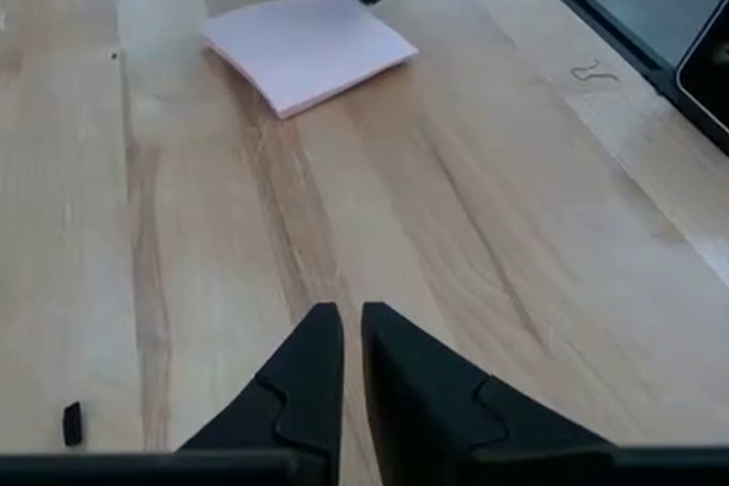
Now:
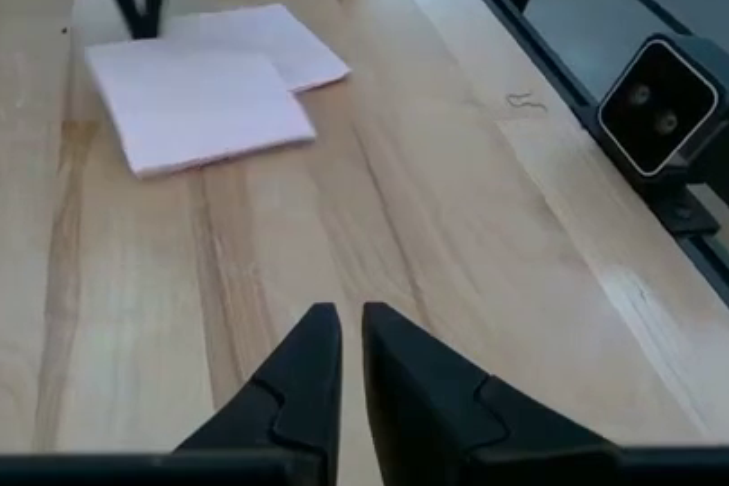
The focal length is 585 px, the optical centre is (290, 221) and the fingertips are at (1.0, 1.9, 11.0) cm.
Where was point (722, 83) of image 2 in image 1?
out of view
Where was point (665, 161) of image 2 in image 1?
out of view
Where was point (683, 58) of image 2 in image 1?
out of view
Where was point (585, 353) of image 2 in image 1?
[702, 334]
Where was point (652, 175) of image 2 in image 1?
out of view
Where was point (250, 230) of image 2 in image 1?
[327, 237]
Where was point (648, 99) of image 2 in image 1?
out of view
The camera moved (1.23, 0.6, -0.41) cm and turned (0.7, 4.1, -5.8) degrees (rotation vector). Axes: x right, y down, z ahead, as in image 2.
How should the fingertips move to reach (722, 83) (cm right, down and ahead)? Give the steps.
In image 1: out of view, so can't triangulate
Estimated depth ≈ 21.0 cm
Right of the camera ≈ 15.7 cm
Down from the camera ≈ -5.0 cm
From the fingertips = (right, down, depth) - fingertips = (15.7, -5.0, 21.0) - (1.0, 1.9, 11.0) = (14.7, -6.9, 10.0) cm
Would the fingertips close on that exact spot? no
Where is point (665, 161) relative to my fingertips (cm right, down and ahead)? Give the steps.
In image 1: out of view, so can't triangulate
Estimated depth ≈ 22.9 cm
Right of the camera = (x - centre x) × depth / focal length = (665 - 290) × 22.9 / 585 = 14.7 cm
Down from the camera = (y - centre y) × depth / focal length = (161 - 221) × 22.9 / 585 = -2.3 cm
From the fingertips = (right, down, depth) - fingertips = (14.7, -2.3, 22.9) - (1.0, 1.9, 11.0) = (13.7, -4.2, 11.9) cm
Would the fingertips close on that exact spot? no
